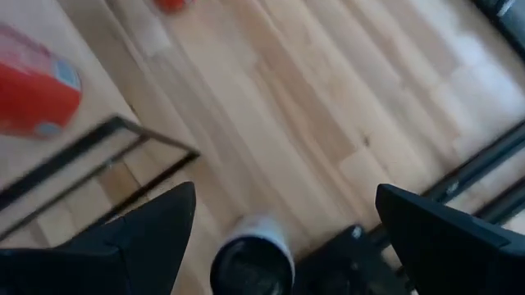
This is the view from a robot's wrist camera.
[request] the red can at 38,76 relative to the jaws, all three axes please
[reply] Left 6 in, up 2 in, forward 2 in.
